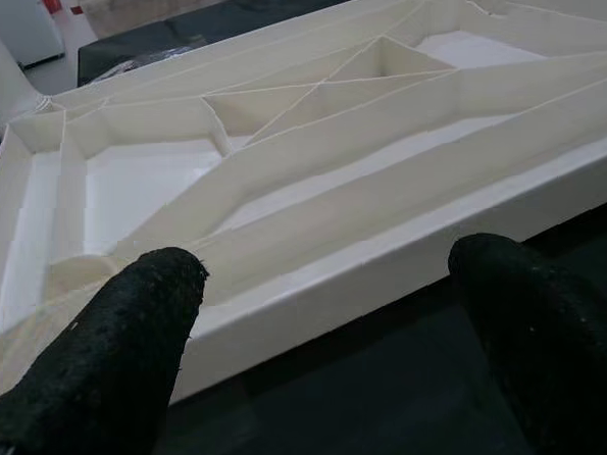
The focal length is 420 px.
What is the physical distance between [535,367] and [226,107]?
0.238 metres

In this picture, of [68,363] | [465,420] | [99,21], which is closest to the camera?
[68,363]

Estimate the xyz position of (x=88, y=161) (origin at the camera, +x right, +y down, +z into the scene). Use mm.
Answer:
(-146, -45, 280)

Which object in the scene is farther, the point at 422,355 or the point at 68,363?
the point at 422,355

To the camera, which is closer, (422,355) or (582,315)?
(582,315)

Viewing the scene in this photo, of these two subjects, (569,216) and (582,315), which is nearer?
(582,315)

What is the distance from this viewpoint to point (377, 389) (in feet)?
0.502

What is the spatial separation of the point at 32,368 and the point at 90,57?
0.630m

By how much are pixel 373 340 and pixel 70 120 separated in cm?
24.4

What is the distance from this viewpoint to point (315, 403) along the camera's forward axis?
0.154 m

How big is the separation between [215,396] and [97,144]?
204mm

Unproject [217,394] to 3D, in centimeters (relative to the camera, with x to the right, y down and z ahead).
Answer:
(-3.4, 6.6, 16.4)

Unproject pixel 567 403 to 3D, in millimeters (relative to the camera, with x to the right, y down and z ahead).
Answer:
(40, 27, 62)

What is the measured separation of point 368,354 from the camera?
0.533 ft

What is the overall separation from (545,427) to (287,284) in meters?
0.101

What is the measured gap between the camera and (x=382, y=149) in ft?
0.742

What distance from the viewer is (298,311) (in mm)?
157

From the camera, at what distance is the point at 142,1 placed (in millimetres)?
967

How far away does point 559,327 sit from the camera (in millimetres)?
65

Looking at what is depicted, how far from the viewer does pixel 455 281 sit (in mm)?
100

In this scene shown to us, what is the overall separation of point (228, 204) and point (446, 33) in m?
0.250

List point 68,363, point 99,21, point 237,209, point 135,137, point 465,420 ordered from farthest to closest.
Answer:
point 99,21 > point 135,137 > point 237,209 > point 465,420 > point 68,363

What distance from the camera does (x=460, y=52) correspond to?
0.298m
